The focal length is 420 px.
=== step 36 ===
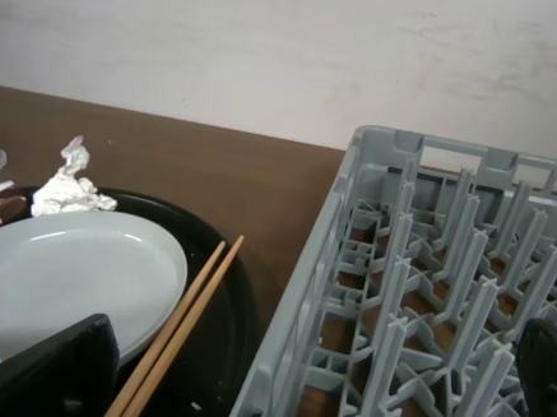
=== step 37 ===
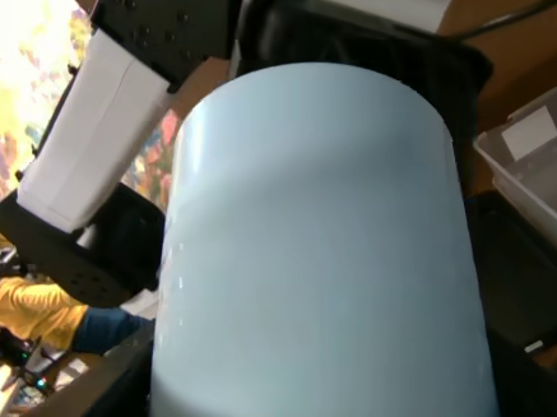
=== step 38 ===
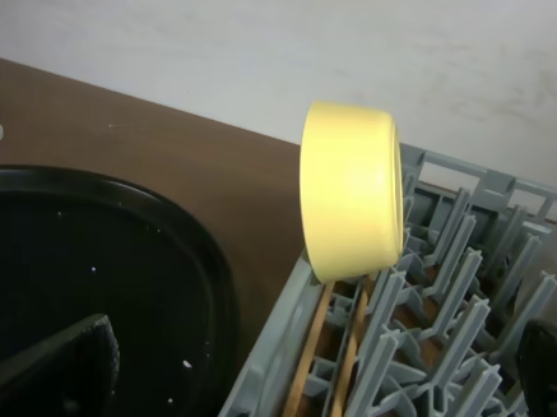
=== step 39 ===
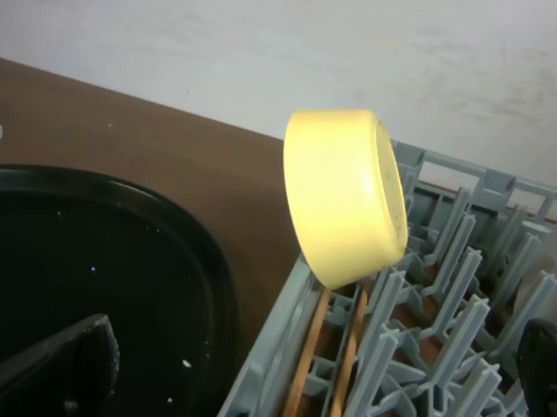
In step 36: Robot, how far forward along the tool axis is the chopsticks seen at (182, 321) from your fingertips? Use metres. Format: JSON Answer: {"estimate_m": 0.150}
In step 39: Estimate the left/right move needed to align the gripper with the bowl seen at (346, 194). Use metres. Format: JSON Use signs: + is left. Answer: {"left_m": -0.016}
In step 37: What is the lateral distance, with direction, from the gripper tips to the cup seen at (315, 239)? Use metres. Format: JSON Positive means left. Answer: {"left_m": -0.001}
